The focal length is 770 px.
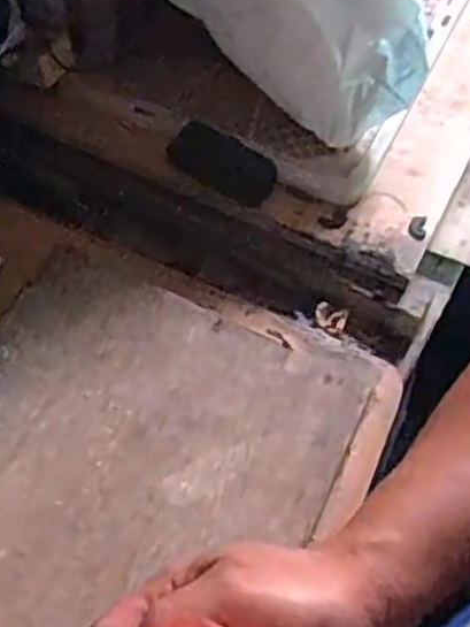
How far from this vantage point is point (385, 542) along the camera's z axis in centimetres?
36.7

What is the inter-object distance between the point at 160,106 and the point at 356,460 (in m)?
0.404

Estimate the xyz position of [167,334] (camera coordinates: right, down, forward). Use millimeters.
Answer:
(-57, 16, 648)

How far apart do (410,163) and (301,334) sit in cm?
22.7

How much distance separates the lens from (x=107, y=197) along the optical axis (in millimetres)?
802

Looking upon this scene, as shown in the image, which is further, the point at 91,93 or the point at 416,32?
the point at 91,93

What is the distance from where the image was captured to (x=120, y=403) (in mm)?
614

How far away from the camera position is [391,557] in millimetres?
362

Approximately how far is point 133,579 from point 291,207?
1.231 ft

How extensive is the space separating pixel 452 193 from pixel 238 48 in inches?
10.22

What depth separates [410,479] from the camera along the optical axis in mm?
389

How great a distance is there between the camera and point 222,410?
61.7cm

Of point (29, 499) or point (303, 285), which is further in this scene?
point (303, 285)

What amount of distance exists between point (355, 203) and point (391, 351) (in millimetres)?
147

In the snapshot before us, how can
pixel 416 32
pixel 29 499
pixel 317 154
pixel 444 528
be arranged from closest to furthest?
pixel 444 528 < pixel 29 499 < pixel 416 32 < pixel 317 154

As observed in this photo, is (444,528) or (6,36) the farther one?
(6,36)

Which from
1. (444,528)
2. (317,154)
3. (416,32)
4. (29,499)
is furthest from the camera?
(317,154)

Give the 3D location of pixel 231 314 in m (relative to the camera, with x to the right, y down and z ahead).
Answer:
(-0.005, 0.000, 0.706)

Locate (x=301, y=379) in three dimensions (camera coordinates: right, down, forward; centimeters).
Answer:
(5.1, 5.0, 63.8)

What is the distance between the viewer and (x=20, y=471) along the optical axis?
576 millimetres

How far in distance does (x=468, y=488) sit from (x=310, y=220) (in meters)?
0.406

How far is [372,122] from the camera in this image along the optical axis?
0.790 m

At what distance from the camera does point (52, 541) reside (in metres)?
0.552
